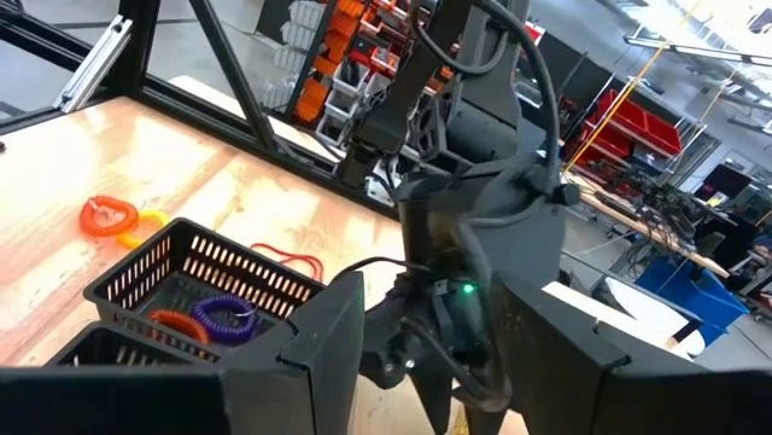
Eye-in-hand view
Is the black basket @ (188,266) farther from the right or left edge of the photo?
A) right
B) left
A) right
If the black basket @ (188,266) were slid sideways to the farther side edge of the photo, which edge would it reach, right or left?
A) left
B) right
B) right
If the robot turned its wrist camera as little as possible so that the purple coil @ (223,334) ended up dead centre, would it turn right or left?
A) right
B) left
B) left
